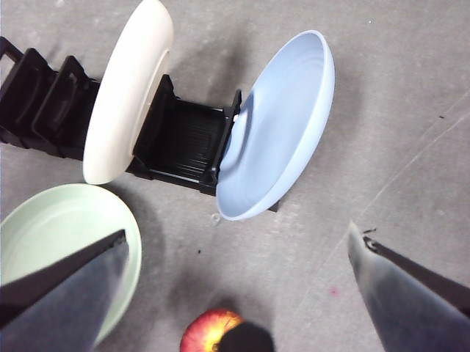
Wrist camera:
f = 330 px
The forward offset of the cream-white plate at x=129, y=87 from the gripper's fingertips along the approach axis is 16.1 centimetres.
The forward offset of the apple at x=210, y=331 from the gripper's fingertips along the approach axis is 11.9 centimetres.
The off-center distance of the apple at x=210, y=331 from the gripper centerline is 2.8 centimetres to the left.
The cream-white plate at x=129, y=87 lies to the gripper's left.
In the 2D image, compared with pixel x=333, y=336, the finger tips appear higher.
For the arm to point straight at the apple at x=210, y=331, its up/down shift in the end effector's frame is 17.4 centimetres down.
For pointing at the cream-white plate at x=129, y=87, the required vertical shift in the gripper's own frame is up.
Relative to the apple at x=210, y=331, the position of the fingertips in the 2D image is higher.
